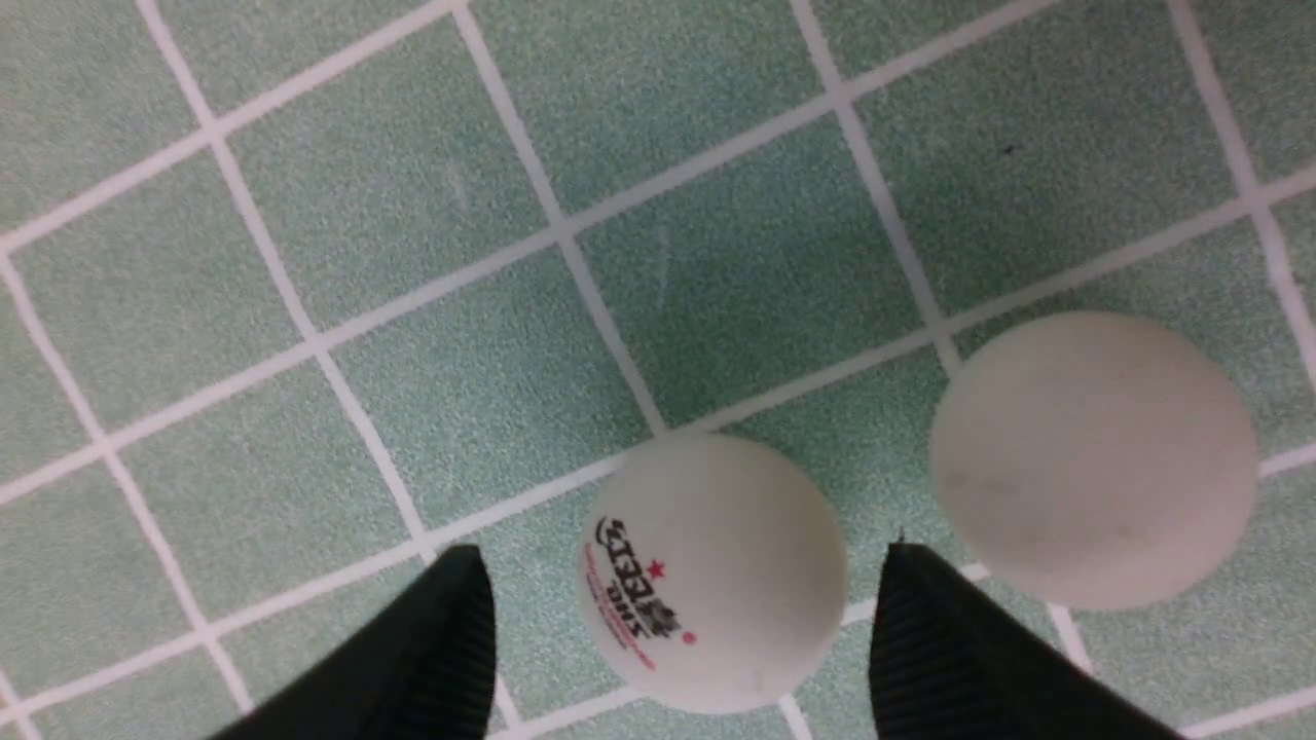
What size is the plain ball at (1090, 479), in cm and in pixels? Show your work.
Real size ~ 3.8 cm
Endpoints: (1074, 608), (1113, 313)
Apparent size = sqrt((1113 - 1074)**2 + (608 - 313)**2) = 298 px
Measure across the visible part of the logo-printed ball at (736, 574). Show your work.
Real size ~ 3.6 cm
Endpoints: (579, 568), (848, 579)
Apparent size = sqrt((848 - 579)**2 + (579 - 568)**2) = 269 px
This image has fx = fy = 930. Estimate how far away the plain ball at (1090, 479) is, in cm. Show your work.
Distance from the camera = focal length * real size / apparent size = 930 * 3.8 / 298 = 11.9 cm
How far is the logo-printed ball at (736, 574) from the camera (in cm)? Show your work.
Distance from the camera = focal length * real size / apparent size = 930 * 3.6 / 269 = 12.4 cm
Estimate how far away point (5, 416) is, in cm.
17.2
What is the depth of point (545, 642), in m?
0.165
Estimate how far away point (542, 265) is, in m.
0.152
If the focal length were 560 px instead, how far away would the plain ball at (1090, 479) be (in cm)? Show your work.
Distance from the camera = focal length * real size / apparent size = 560 * 3.8 / 298 = 7.1 cm
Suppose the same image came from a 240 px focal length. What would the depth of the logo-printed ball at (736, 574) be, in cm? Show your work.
Distance from the camera = focal length * real size / apparent size = 240 * 3.6 / 269 = 3.2 cm
